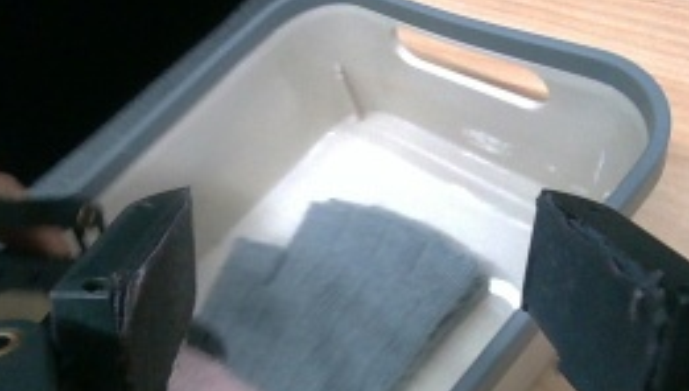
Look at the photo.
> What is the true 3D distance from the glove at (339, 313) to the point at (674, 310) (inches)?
About 7.4 inches apart.
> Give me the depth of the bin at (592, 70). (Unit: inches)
8.1 inches from the camera.
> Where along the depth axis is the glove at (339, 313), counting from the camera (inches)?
9.8 inches from the camera.
